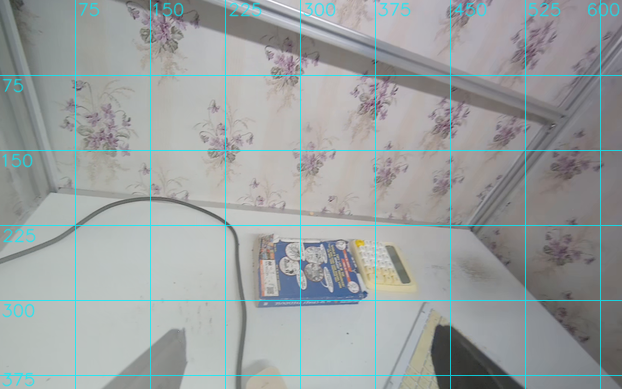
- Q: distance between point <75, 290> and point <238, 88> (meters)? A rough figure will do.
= 0.42
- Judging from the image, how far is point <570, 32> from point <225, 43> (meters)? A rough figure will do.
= 0.79
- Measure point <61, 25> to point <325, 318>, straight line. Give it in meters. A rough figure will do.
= 0.63
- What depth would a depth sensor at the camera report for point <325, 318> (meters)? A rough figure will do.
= 0.44
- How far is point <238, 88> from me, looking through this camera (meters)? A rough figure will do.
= 0.53
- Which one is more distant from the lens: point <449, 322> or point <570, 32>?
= point <570, 32>
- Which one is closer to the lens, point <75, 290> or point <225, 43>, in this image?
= point <75, 290>
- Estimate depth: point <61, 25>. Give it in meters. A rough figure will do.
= 0.41
